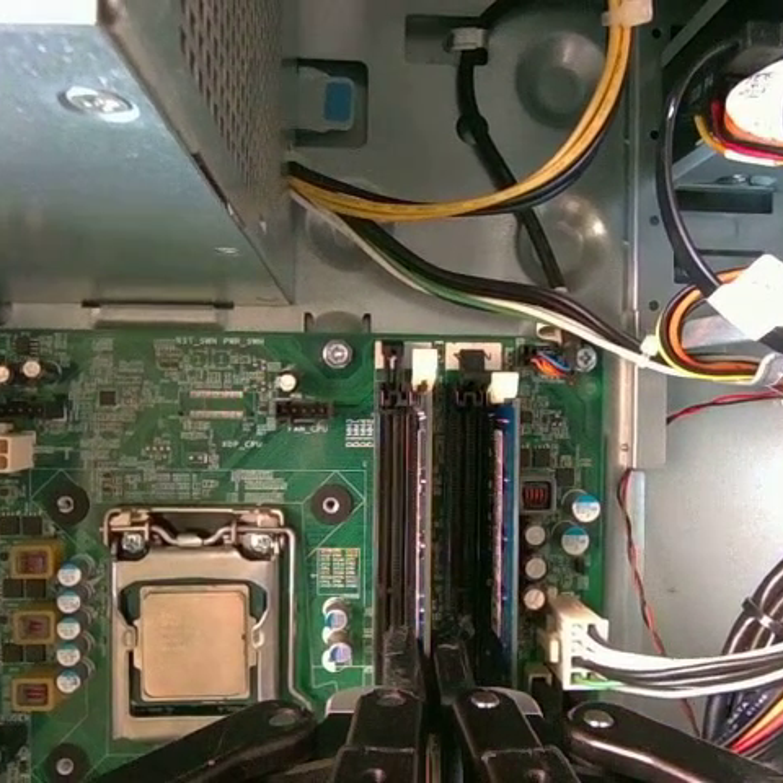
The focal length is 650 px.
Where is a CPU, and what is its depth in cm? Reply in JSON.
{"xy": [194, 640], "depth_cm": 18.1}
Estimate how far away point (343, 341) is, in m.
0.19
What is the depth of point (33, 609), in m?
0.18
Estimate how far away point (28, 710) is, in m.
0.18
